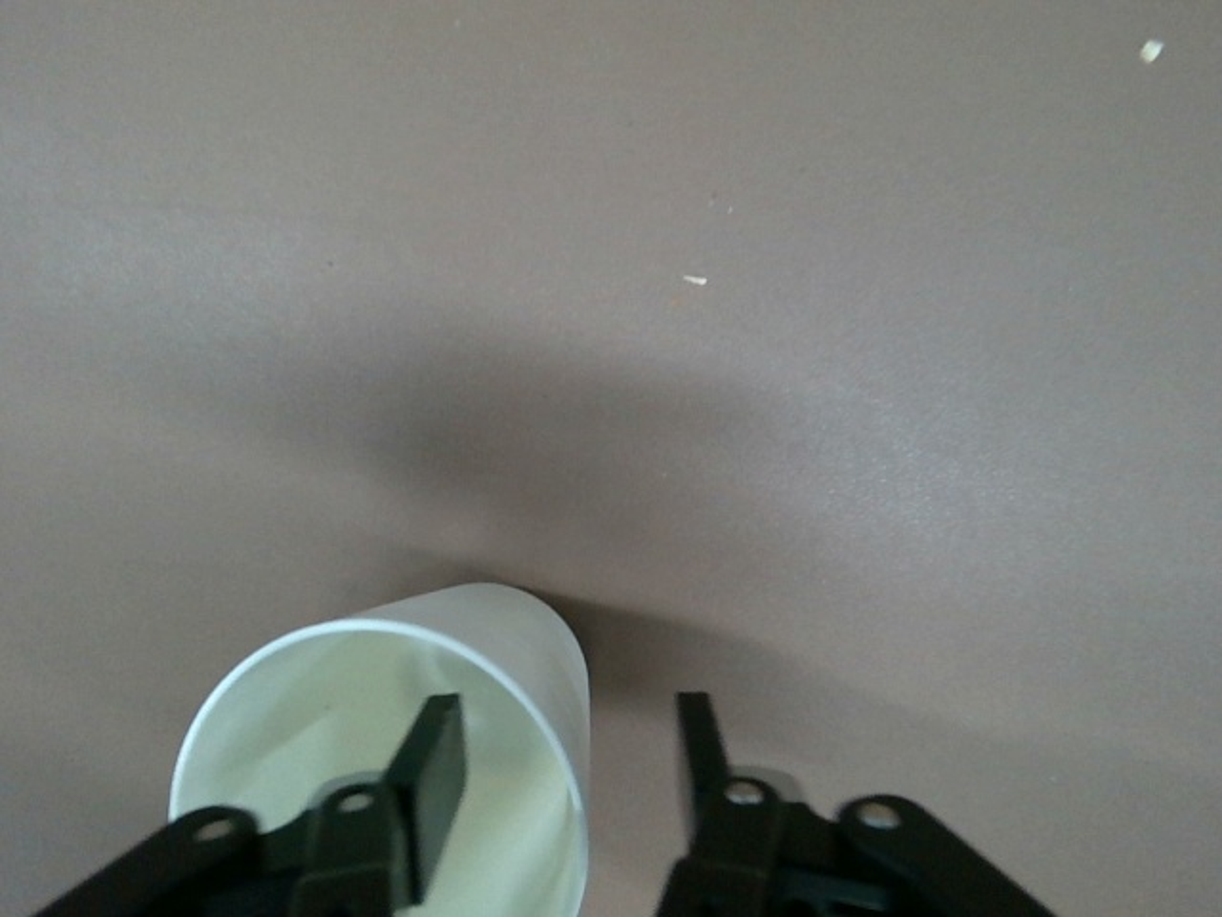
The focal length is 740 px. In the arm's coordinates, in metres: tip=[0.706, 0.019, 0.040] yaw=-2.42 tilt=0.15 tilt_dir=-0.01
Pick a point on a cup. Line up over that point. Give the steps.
Cup: at (501, 660)
Where the gripper would land: (575, 712)
Error right in the image ≈ -0.007 m
Error up in the image ≈ 0.024 m
Image right, in the arm's axes = (cos(yaw), sin(yaw)) = (cos(-2.42), sin(-2.42)) = (-0.751, -0.661)
Image up, in the arm's axes = (-sin(yaw), cos(yaw)) = (0.661, -0.751)
Move = error right × image right + error up × image up = -0.007 × (-0.751, -0.661) + 0.024 × (0.661, -0.751) = (0.021, -0.013) m
Goal = tip + move = (0.706, 0.019) + (0.021, -0.013) = (0.727, 0.006) m
Distance to move = √(0.021² + (-0.013)²) = 0.025 m
Lined up already (within 0.02 m)? 0.025 ≥ 0.02, so no
